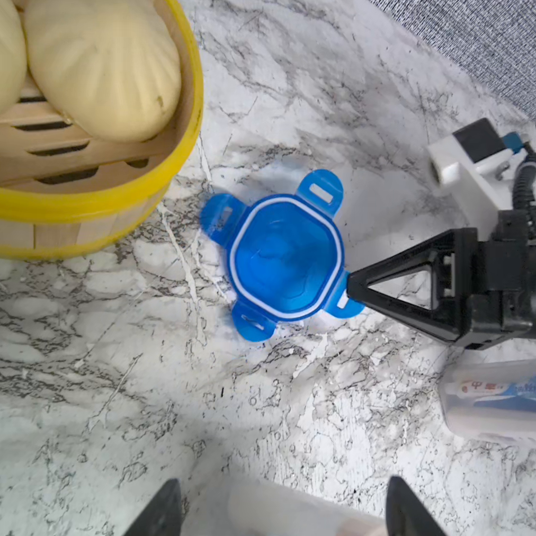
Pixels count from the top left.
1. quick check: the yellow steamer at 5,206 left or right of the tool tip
left
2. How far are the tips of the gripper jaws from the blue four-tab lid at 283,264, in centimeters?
approximately 16.6 centimeters
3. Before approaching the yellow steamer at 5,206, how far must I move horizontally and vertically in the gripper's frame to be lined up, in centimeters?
10.3 centimeters left, 5.5 centimeters up
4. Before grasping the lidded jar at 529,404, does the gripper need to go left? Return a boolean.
false
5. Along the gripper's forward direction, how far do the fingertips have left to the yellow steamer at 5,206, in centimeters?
approximately 7.1 centimeters
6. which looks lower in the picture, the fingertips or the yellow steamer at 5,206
the fingertips
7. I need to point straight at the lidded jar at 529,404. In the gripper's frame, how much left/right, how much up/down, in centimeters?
20.7 centimeters right, 12.1 centimeters down
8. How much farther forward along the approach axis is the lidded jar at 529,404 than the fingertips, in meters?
approximately 0.160 meters
